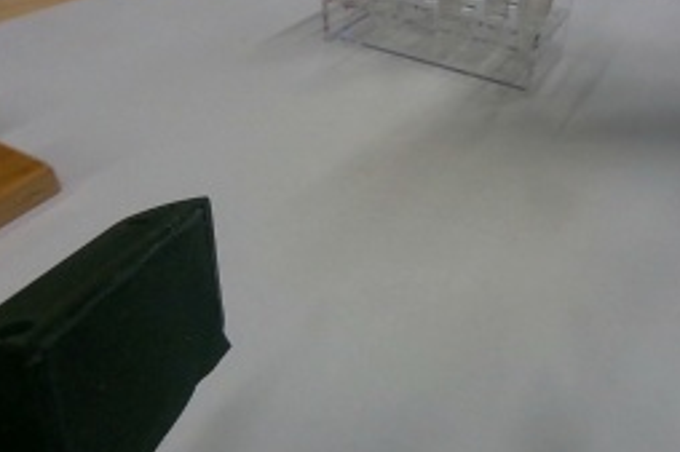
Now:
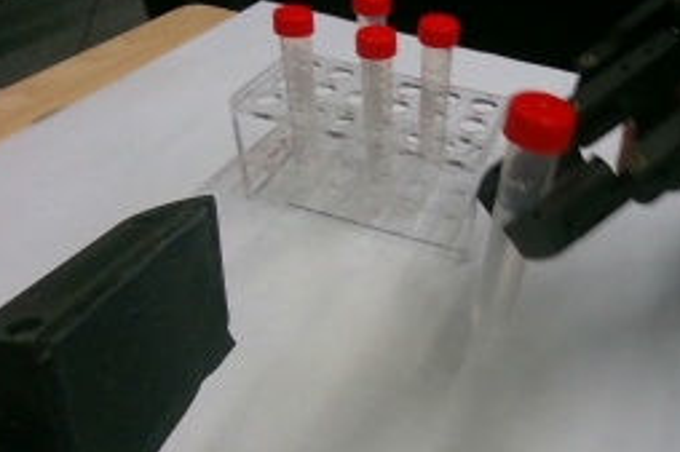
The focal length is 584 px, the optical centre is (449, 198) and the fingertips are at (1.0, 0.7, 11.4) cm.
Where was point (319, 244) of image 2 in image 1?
[388, 79]
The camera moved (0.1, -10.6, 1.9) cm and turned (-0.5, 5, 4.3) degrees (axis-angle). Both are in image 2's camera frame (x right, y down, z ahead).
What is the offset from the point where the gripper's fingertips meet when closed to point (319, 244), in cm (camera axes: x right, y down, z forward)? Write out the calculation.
Match in image 1: (388, 79)
Lens distortion: small
Corrected for the turn = (388, 79) rotated by (0.5, -5, -4.3) degrees = (327, 79)
Parallax in y = 79 - 244 = -165 px
Pixels from centre = 79 - 198 = -119 px
Depth = (focal length * move down - pixels from centre * move ahead) / parallax = (584 * (-10.6) - (-119) * 1.9) / (-165) = (-6190.4 - (-226.1)) / (-165) = -5964.3 / (-165) = 36.1 cm
Right of the camera = (x - centre x) * depth / focal length = (319 - 449) * 36.1 / 584 = -8.0 cm
Down from the camera = (y - centre y) * depth / focal length = (244 - 198) * 36.1 / 584 = 2.8 cm
From the fingertips = (right, down, depth) - fingertips = (-8.0, 2.8, 36.1) - (1.0, 0.7, 11.4) = (-9.0, 2.1, 24.7) cm
Between the fingers? no
